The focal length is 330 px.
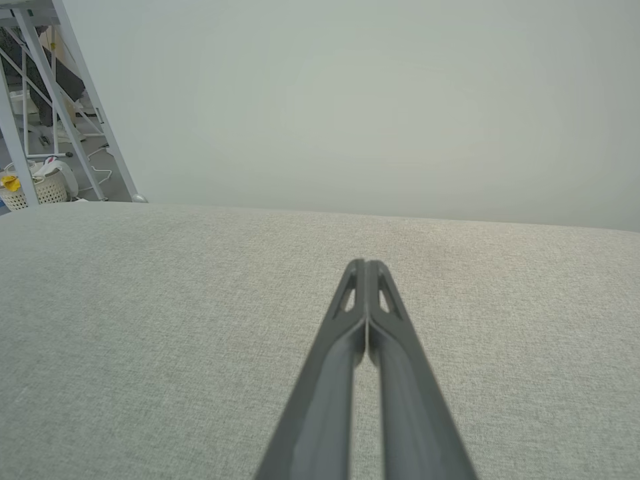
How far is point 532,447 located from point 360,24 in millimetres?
535

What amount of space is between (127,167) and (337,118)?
0.528 metres

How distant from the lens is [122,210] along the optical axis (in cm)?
50.3

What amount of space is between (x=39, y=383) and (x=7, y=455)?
52 mm

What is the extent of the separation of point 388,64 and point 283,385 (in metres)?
0.470

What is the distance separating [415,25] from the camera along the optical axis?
0.450 m

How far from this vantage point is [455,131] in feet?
1.669

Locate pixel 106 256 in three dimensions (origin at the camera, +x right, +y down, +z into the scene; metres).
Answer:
(-0.234, 0.018, 0.382)

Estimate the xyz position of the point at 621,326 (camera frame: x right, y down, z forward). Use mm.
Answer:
(248, 72, 242)

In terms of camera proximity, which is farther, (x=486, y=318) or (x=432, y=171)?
(x=432, y=171)

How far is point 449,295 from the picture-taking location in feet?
0.926

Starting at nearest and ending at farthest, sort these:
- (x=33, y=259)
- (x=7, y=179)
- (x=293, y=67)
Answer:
(x=33, y=259) < (x=293, y=67) < (x=7, y=179)

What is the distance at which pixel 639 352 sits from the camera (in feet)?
0.723

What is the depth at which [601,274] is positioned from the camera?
0.295 metres

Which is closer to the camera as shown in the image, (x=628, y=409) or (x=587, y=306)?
(x=628, y=409)

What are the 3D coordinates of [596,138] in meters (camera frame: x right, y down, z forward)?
(0.413, -0.153, 0.443)

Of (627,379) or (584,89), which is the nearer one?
(627,379)

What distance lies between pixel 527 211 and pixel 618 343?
0.357m

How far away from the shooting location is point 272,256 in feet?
1.162

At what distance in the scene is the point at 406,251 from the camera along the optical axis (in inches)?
13.49

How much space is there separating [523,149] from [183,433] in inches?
21.96

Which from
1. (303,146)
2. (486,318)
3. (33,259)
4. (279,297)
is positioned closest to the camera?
(486,318)

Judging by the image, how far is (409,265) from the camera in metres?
0.321
